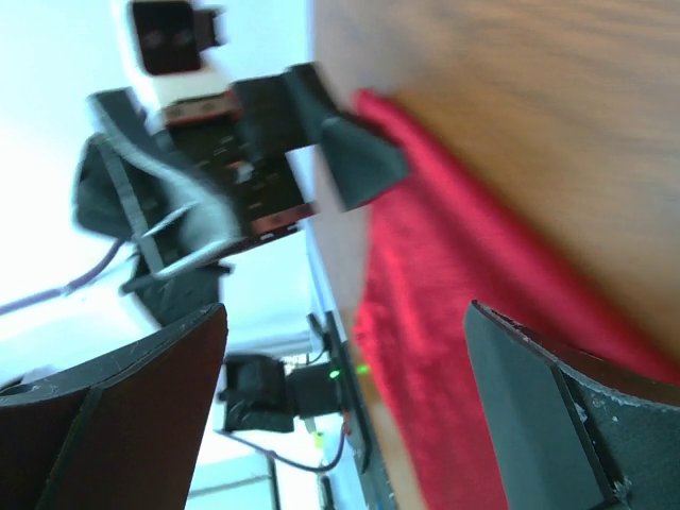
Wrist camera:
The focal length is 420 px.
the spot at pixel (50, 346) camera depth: 34.2 centimeters
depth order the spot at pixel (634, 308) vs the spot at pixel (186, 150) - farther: The spot at pixel (186, 150)
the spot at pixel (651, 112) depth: 9.8 centimeters
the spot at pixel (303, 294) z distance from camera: 82.7 centimeters
